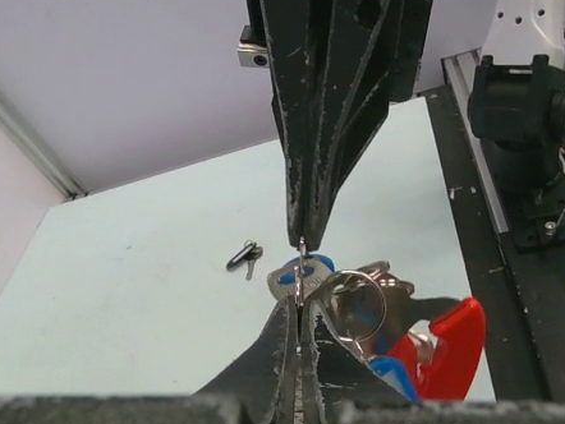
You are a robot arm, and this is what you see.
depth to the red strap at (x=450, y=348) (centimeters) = 18
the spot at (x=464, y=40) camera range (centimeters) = 77
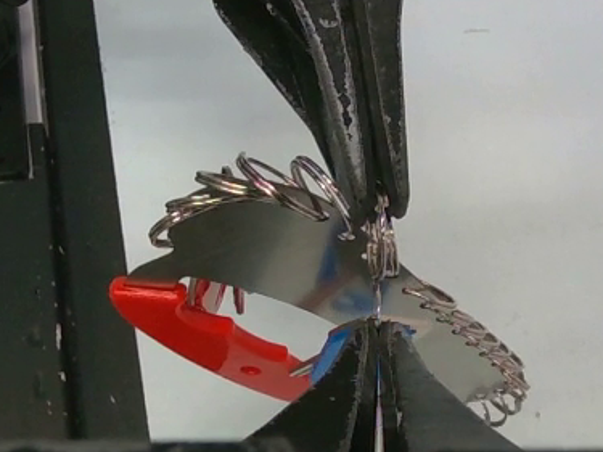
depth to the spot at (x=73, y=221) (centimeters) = 43
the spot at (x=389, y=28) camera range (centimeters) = 14
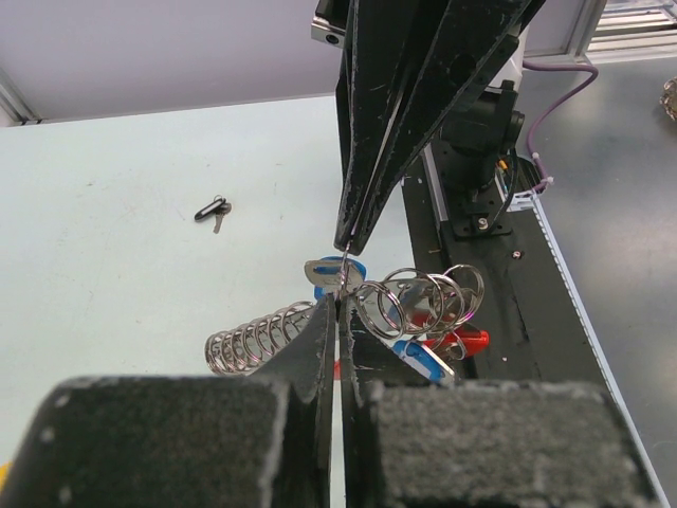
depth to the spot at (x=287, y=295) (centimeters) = 48
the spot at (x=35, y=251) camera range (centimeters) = 55
